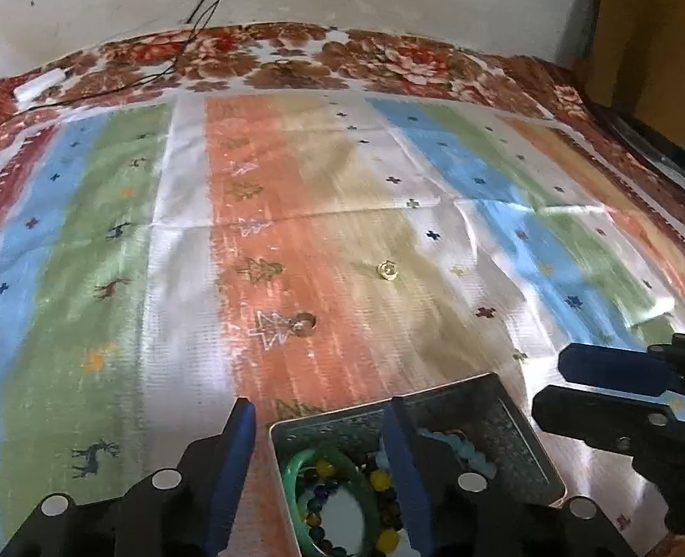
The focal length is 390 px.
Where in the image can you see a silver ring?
(303, 325)

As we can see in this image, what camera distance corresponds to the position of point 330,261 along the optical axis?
1.206 ft

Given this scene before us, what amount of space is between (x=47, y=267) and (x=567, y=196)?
2.467ft

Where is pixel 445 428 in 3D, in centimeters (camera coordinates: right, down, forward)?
(6.9, 9.7, 23.3)

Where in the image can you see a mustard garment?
[650,9]

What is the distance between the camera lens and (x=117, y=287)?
303 mm

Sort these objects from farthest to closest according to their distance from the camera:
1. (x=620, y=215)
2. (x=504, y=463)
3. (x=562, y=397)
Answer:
(x=620, y=215) → (x=504, y=463) → (x=562, y=397)

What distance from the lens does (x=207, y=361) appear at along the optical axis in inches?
10.49

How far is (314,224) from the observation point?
40.4 centimetres

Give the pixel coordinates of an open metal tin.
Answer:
[278,453]

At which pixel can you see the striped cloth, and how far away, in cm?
[111,253], 33.2 cm

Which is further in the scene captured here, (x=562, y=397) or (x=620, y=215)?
(x=620, y=215)

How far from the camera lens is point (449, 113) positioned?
0.76 m

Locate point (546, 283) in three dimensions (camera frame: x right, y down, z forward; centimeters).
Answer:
(23.3, 0.1, 39.6)

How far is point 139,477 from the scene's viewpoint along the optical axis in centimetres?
19.0

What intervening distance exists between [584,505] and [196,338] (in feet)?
0.90

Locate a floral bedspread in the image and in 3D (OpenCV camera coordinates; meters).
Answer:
[374,59], at (0.092, -0.579, 0.895)

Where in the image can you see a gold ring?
[387,270]

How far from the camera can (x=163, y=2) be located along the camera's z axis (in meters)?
0.75

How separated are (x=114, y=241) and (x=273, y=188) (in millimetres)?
192

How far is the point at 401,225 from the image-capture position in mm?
421

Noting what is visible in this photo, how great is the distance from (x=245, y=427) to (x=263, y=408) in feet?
0.52

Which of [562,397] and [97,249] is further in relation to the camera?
[97,249]
